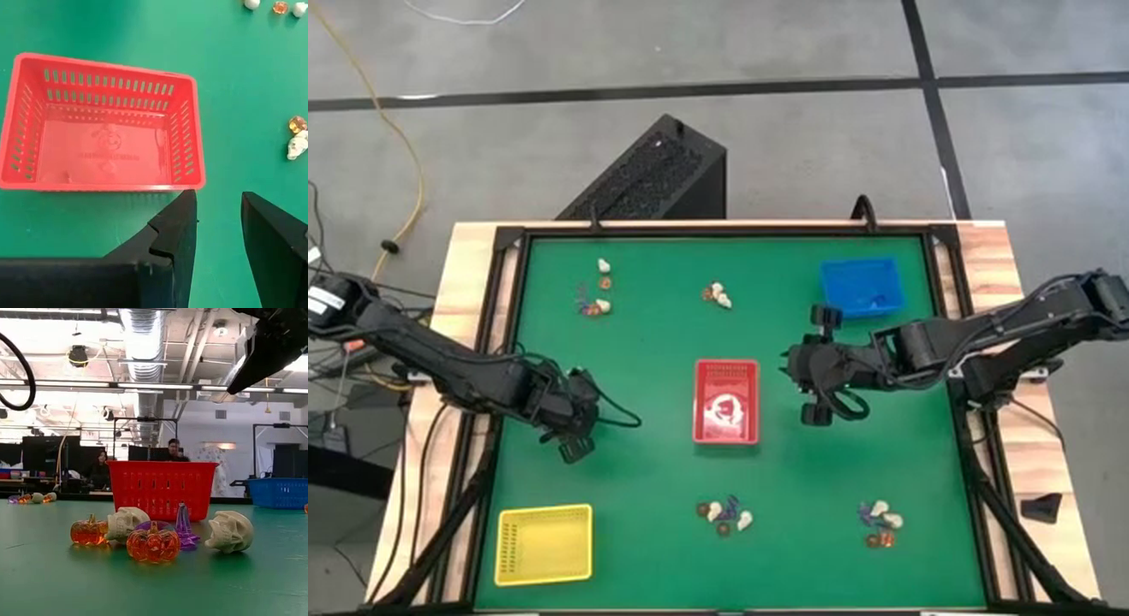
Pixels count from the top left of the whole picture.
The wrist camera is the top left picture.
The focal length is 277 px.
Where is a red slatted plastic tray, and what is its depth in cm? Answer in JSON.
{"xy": [95, 124], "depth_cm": 28.0}
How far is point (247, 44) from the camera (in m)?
0.405
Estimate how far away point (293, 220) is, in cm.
7.6
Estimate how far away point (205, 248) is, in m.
0.277
